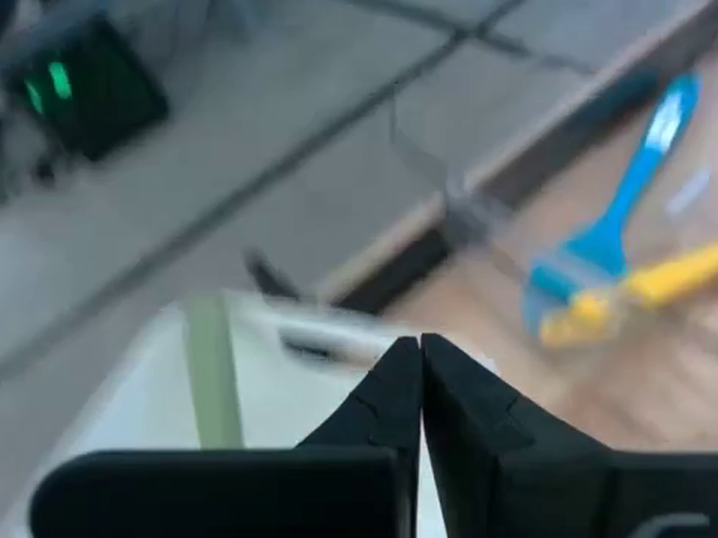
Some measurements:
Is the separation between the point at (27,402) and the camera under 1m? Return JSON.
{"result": false}

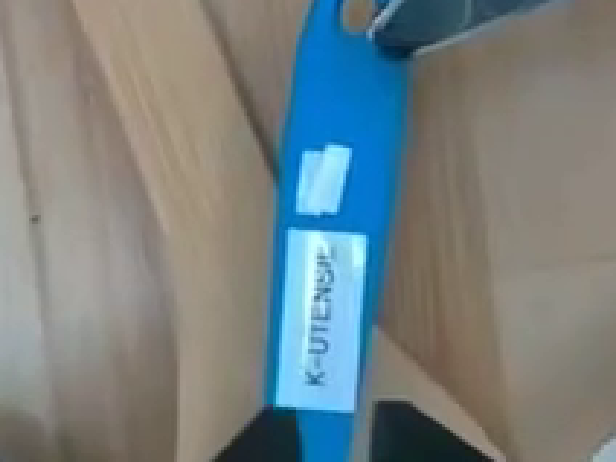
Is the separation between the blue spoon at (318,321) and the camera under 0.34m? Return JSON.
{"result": true}

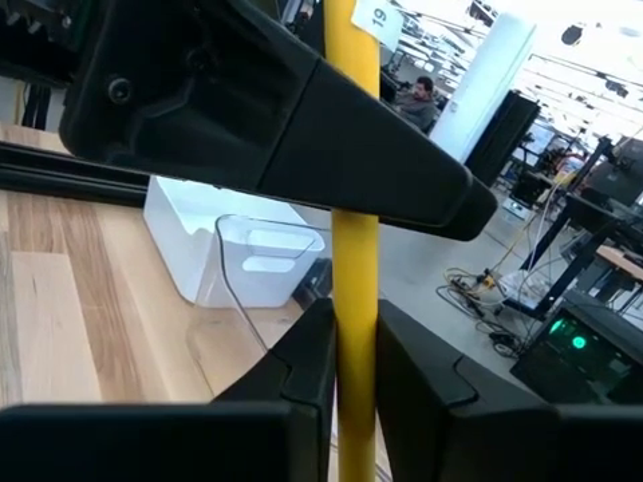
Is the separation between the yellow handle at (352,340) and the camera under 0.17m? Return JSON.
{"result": true}

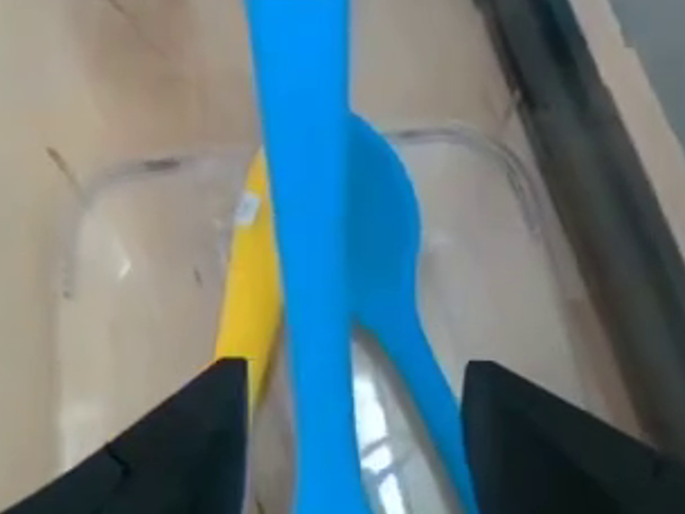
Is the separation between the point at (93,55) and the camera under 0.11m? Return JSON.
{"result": false}

